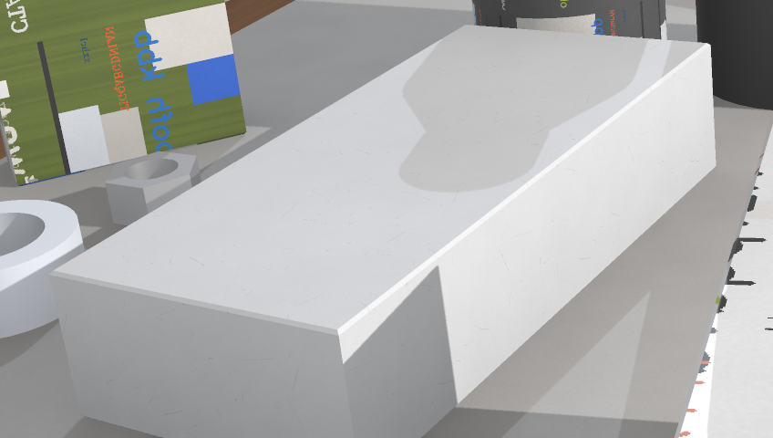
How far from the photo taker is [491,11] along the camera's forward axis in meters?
0.50

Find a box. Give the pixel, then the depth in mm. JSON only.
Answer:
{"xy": [388, 240], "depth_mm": 360}

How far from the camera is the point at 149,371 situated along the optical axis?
0.36 meters

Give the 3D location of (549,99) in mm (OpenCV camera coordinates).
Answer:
(43, -31, 430)

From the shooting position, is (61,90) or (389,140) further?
(61,90)

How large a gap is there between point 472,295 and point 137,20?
202 millimetres

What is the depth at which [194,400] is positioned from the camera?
1.171 ft

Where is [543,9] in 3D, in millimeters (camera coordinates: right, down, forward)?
(47, -63, 487)

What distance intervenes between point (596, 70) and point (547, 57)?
0.065 ft

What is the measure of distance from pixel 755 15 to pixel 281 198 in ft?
0.61

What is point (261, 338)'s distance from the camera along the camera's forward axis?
1.104ft

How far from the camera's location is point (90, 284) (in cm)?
36.1

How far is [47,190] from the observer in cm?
52.3

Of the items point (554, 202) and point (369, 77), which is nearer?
point (554, 202)

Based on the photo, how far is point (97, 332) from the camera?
1.203 feet

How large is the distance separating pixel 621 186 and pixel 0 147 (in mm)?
2536

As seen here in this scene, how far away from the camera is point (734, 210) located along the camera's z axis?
0.45 m

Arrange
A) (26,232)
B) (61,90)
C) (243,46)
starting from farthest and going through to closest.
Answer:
(243,46) → (61,90) → (26,232)
